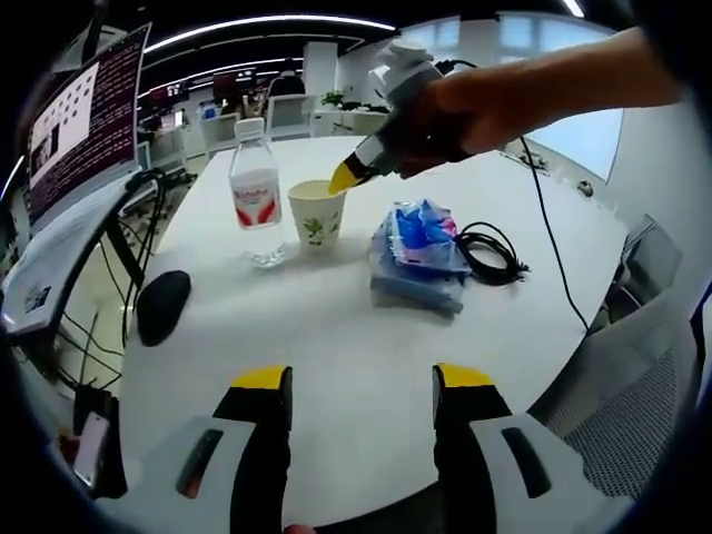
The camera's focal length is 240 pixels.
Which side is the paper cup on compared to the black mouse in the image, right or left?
Right
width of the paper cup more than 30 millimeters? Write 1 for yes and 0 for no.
1
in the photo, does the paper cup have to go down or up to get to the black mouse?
Down
